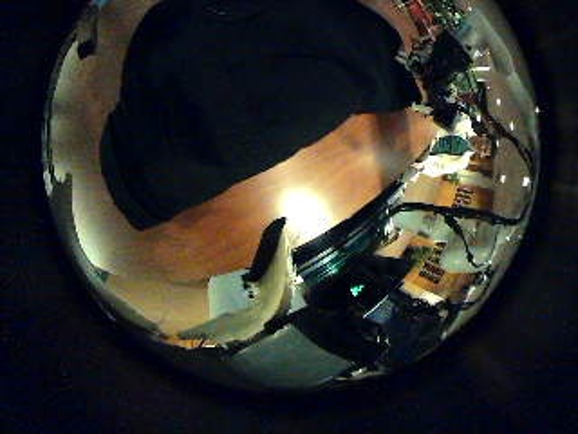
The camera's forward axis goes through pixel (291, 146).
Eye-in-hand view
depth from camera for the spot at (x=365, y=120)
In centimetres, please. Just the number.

21.4

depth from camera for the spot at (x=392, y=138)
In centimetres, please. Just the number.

25.7

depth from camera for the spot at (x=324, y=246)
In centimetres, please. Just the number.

28.5

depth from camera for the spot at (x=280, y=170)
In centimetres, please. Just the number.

15.9

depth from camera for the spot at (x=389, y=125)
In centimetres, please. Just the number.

24.8

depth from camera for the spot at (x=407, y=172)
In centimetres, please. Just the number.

75.2

